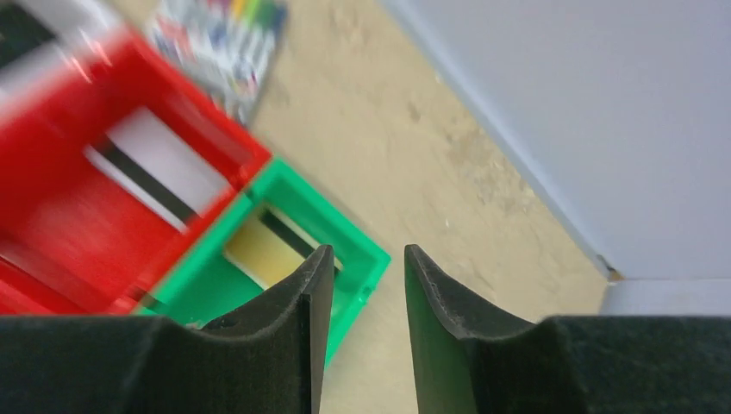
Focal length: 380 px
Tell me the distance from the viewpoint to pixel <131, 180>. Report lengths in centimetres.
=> 28.1 centimeters.
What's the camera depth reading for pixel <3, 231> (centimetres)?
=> 24.2 centimeters.
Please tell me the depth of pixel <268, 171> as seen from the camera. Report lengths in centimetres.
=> 26.5 centimeters.
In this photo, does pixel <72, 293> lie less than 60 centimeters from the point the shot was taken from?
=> Yes.
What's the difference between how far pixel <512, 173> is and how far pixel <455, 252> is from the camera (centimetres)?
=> 6.4 centimeters.
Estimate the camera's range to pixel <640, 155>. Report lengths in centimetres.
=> 42.7 centimeters.
